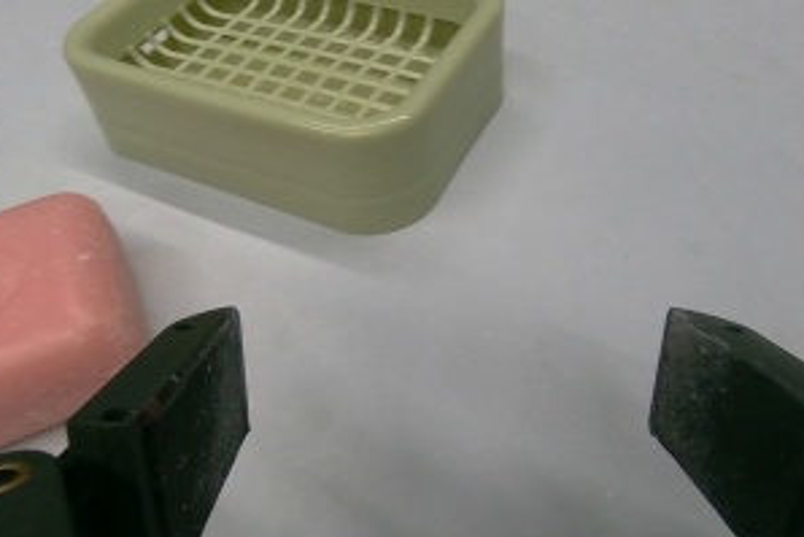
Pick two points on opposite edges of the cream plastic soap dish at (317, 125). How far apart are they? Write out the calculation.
Physical size ≈ 12.1 cm
Edge pixels: (98, 117), (489, 117)
Apparent size = 489 − 98 = 391 px
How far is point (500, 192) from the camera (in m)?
0.170
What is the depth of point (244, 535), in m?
0.122
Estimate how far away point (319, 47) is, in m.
0.190
